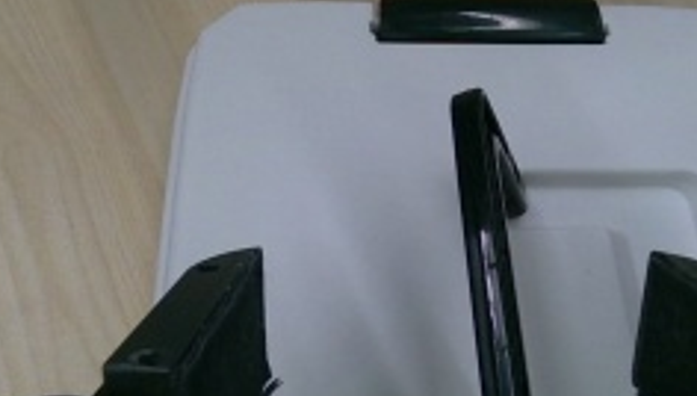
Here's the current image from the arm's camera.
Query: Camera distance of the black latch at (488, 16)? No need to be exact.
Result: I'd say 7 inches.
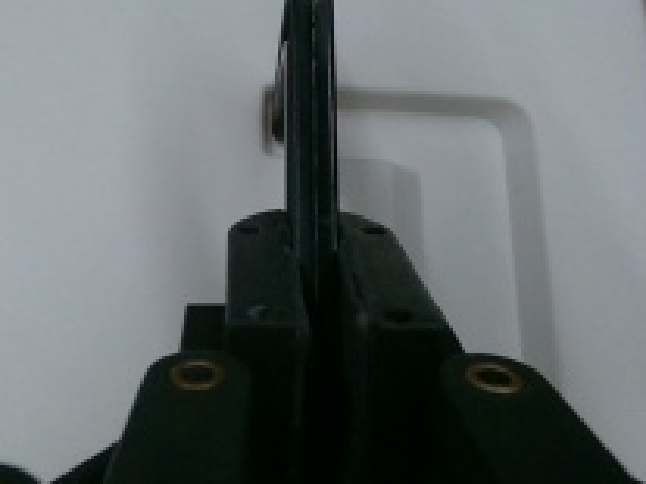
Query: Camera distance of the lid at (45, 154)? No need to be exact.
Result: I'd say 5 inches.
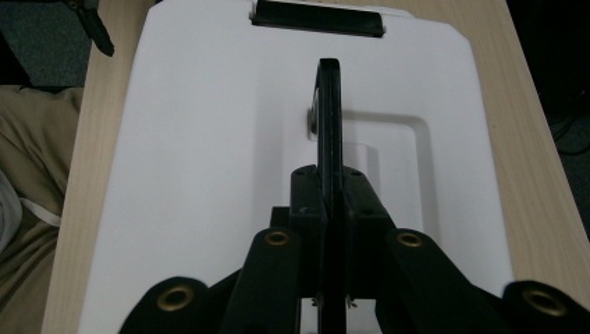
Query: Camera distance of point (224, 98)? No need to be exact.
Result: I'd say 5 inches.
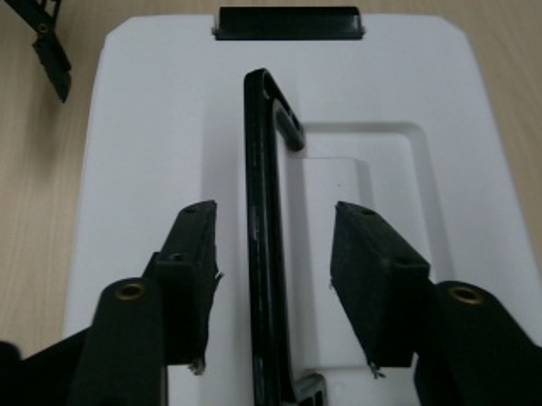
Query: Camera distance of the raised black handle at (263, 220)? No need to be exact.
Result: I'd say 4 inches.
